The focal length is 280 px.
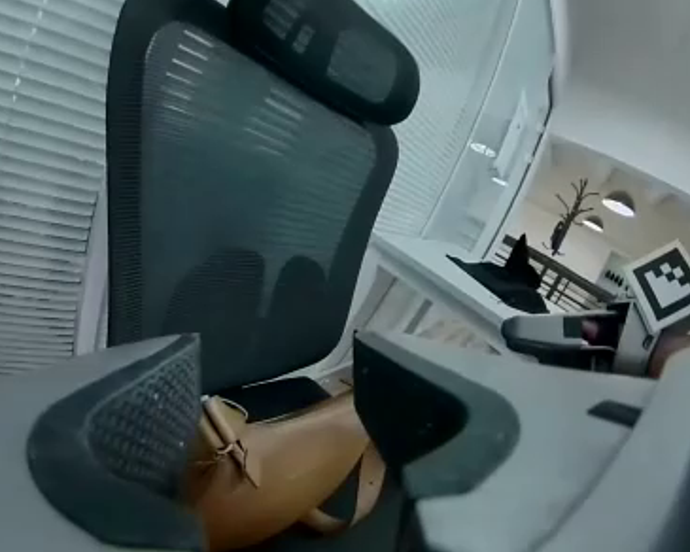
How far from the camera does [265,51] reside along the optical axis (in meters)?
0.261

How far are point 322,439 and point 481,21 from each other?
4.078 feet

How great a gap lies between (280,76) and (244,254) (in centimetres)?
24.5

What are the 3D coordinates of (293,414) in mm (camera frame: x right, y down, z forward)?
(-51, 156, 317)

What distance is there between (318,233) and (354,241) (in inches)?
4.28

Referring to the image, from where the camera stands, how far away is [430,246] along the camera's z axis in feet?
3.691

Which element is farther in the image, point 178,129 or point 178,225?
point 178,225

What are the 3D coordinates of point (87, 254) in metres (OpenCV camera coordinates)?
(-0.410, -0.010, 0.353)

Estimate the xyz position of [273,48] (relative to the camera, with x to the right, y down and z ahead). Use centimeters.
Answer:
(-7.8, -26.9, 26.1)

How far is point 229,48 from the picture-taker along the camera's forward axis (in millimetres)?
235

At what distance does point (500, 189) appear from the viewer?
1.912 meters

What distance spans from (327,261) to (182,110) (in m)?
0.345

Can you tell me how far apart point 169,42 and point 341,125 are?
299 mm

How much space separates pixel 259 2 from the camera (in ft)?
0.644

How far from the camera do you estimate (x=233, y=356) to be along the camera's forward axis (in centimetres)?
41.4

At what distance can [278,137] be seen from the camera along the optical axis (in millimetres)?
341

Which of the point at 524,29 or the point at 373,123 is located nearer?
the point at 373,123

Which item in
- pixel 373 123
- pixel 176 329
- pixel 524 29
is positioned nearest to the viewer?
pixel 176 329

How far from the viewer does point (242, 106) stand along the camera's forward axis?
0.926 ft

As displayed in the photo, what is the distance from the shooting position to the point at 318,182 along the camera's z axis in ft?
1.417

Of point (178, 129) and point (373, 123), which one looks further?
point (373, 123)

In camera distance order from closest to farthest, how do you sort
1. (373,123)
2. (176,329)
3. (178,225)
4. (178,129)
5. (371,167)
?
(178,129) → (178,225) → (176,329) → (373,123) → (371,167)

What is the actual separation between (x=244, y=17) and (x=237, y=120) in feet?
0.389
